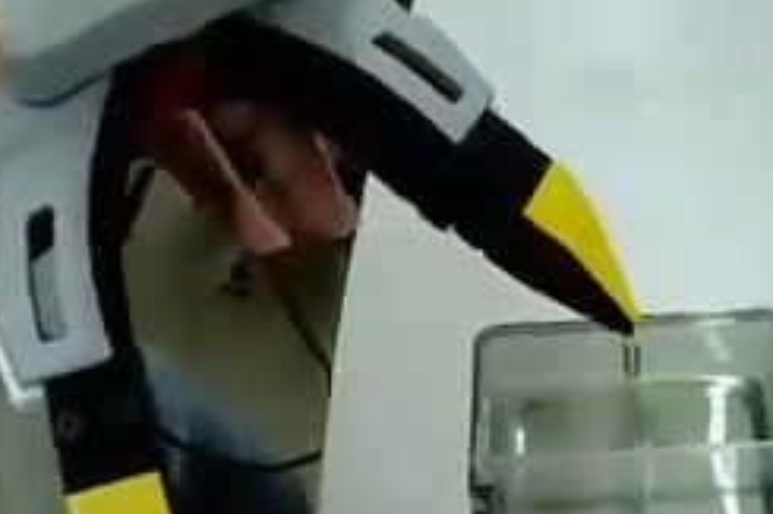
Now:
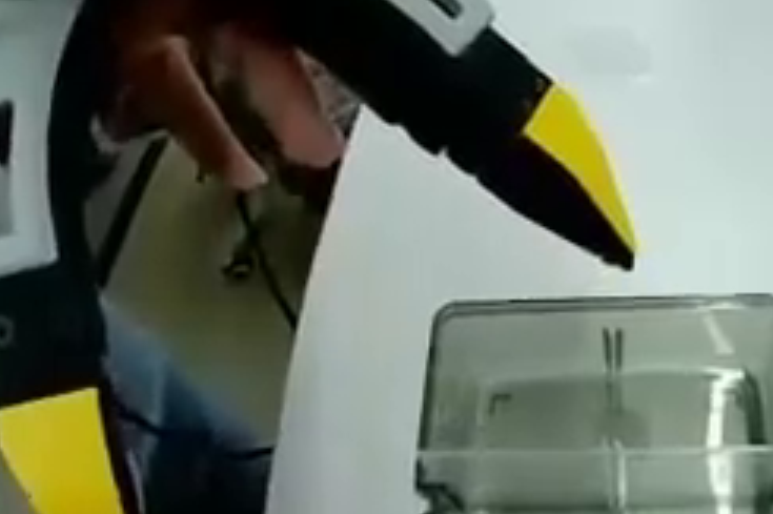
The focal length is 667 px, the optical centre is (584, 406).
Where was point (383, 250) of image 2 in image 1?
[410, 275]
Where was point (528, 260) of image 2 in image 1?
hidden
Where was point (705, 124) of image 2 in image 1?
[700, 147]
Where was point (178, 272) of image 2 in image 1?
[176, 293]
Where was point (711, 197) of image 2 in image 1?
[709, 216]
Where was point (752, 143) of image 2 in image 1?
[744, 164]
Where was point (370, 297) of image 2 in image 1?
[402, 320]
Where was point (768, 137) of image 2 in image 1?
[758, 157]
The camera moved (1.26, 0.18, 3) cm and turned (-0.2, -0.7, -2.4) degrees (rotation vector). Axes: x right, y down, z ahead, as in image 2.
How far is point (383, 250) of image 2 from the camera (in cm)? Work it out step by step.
Match in image 1: (410, 275)
Lens distortion: too large to triangulate
Estimated depth ≈ 28.8 cm
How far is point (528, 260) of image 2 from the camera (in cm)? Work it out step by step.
Match in image 1: hidden, so can't triangulate
Estimated depth ≈ 27.8 cm
